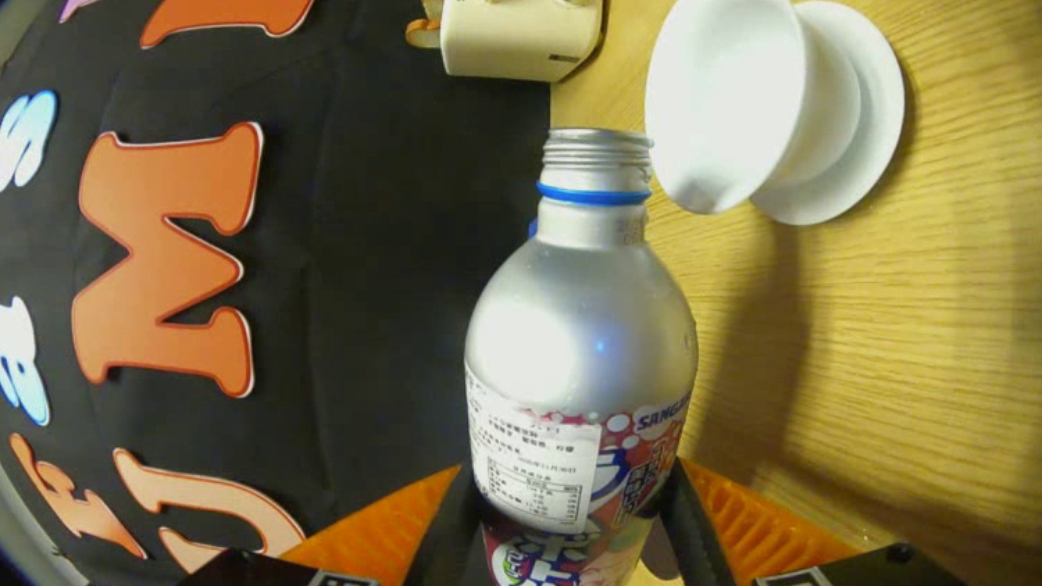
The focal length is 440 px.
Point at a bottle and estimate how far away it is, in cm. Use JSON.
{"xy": [582, 329], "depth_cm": 8.8}
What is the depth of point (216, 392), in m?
0.430
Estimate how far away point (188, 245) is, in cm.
41.6
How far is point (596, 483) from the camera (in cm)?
9.4
